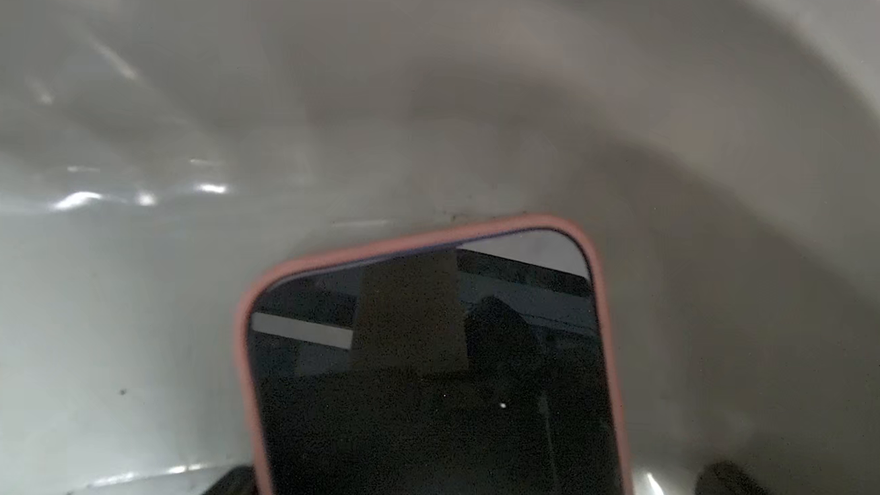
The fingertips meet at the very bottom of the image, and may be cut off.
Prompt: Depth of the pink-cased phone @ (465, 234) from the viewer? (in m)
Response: 0.091 m

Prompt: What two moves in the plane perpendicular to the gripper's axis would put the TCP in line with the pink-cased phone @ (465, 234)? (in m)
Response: left 0.002 m, then up 0.047 m

